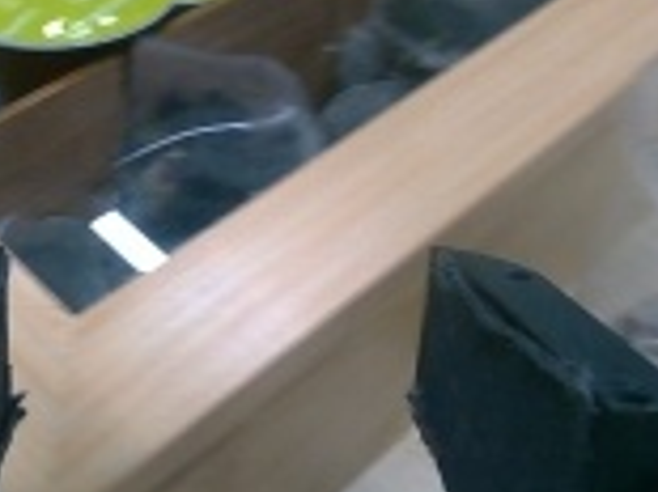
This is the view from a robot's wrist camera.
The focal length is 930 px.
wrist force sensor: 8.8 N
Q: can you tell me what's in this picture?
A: it's a blurry close-up of a light wooden box or drawer with dark, shiny plastic-looking items inside, a green round thing at the top left, and dark gripper fingers at the edges.
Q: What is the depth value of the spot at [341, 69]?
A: 9.7 in
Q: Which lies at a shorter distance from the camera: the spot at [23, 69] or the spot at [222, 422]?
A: the spot at [222, 422]
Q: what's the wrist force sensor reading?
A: it reads 8.8 N
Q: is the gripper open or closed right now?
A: the gripper is open, with its dark fingers spread apart.
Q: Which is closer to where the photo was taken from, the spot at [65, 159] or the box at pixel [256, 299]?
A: the box at pixel [256, 299]
